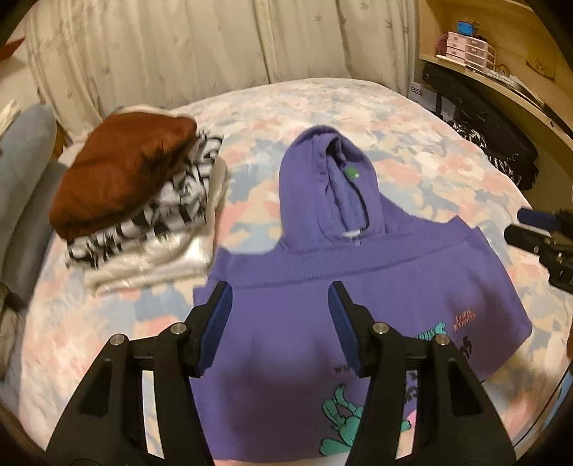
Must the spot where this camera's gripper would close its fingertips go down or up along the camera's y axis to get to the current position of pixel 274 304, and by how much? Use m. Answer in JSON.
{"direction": "down", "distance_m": 0.063}

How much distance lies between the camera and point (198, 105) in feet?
3.23

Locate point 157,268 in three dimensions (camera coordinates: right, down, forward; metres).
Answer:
(-0.206, 0.066, 0.321)

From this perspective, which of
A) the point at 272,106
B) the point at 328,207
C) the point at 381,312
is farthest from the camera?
the point at 272,106

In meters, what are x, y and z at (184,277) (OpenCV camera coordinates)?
(-0.162, 0.081, 0.339)

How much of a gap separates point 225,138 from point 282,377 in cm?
65.5

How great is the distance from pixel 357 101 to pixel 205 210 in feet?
2.72

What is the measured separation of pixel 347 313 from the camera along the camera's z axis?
0.291ft

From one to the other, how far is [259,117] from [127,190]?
0.63m

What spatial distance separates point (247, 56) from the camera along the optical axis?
100.5 cm

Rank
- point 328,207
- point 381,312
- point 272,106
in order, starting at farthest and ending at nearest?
point 272,106, point 328,207, point 381,312

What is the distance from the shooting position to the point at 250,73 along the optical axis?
1089 mm

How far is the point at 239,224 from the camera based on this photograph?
15.91 inches

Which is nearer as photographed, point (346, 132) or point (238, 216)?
point (238, 216)

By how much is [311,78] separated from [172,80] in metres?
0.86

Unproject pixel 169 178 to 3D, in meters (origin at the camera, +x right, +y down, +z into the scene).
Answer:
(-0.162, -0.072, 0.285)

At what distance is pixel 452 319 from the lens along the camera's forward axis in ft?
0.74

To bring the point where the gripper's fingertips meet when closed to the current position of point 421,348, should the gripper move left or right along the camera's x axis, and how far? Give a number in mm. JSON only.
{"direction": "right", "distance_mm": 57}

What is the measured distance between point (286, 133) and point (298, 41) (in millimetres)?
900

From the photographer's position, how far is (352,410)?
17.7 centimetres

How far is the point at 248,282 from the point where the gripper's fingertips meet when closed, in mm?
176

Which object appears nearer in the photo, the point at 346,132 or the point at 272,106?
the point at 346,132

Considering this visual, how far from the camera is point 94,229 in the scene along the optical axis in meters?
0.26

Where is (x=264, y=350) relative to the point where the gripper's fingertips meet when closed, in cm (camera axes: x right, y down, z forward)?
(-2.0, 11.3, 10.7)

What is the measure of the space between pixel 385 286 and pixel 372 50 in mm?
1446

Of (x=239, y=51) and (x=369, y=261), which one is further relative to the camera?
(x=239, y=51)

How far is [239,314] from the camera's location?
26.9 cm
